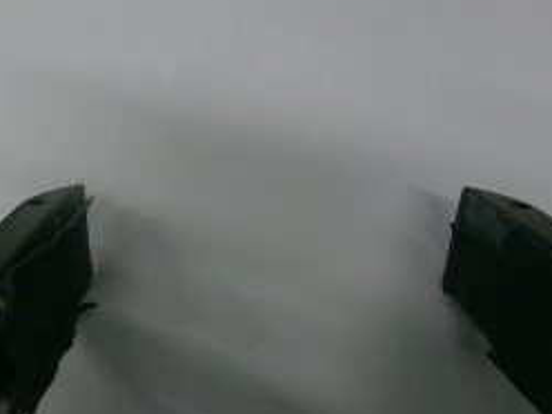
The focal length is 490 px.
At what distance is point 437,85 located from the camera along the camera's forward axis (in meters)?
0.137

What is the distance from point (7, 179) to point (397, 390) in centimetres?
9.9

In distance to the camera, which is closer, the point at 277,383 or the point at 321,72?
the point at 277,383

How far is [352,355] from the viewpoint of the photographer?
10.4 cm

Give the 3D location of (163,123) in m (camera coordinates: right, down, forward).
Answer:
(-0.029, -0.022, 0.122)

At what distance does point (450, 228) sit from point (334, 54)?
2.39 inches

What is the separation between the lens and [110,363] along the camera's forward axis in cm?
9.7

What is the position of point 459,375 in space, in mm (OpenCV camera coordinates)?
(33, 30, 92)

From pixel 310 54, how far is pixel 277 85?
0.015 meters

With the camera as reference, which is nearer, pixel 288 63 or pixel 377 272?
pixel 377 272

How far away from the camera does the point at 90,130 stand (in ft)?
0.391

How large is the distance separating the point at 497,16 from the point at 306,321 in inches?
4.35

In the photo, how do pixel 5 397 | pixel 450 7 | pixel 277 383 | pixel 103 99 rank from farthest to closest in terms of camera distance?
1. pixel 450 7
2. pixel 103 99
3. pixel 277 383
4. pixel 5 397

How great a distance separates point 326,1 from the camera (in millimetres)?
147

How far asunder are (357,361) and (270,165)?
49 mm

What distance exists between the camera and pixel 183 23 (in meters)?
0.137

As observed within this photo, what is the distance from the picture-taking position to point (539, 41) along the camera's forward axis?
0.148m

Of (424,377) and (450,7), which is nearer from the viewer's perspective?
(424,377)

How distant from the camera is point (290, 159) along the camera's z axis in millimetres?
122

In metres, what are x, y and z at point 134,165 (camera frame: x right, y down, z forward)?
(-0.035, -0.010, 0.116)

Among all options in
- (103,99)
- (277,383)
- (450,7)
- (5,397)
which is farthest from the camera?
(450,7)

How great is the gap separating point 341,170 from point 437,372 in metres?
0.051

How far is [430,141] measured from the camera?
0.129 metres
